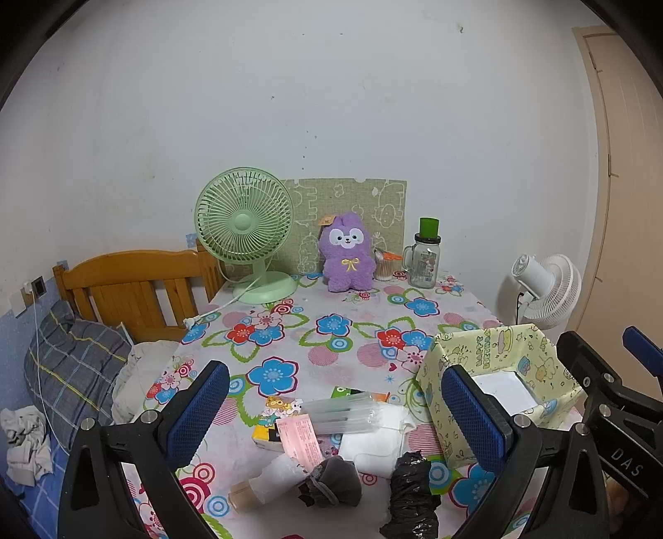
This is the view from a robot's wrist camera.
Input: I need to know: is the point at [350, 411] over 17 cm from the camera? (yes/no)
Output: Yes
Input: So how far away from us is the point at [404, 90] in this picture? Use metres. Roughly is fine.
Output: Looks like 0.56 m.
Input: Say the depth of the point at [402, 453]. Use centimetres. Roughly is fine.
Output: I'd say 25 cm.
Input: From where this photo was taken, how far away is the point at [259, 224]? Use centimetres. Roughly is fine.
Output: That's 50 cm.
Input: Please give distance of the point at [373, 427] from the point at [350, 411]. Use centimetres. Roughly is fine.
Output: approx 3 cm
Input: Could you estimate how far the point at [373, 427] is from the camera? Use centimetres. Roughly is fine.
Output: The camera is 26 cm from the point at [373, 427].
